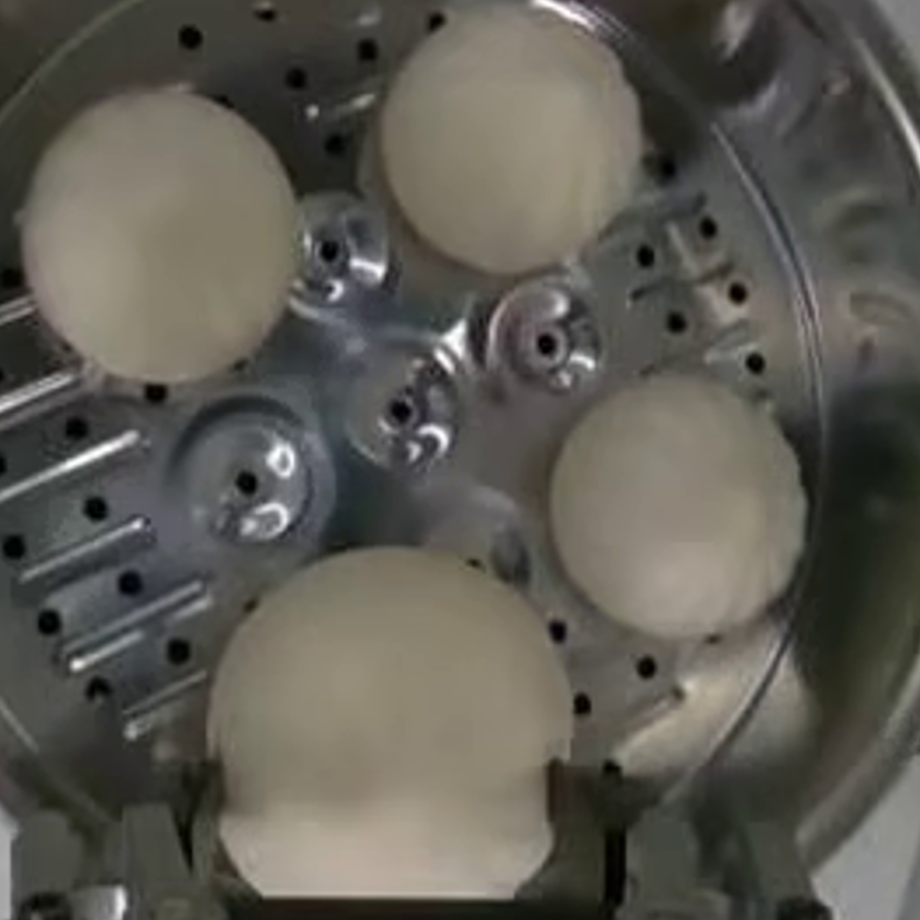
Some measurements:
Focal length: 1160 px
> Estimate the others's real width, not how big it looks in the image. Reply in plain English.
roughly 0.071 m
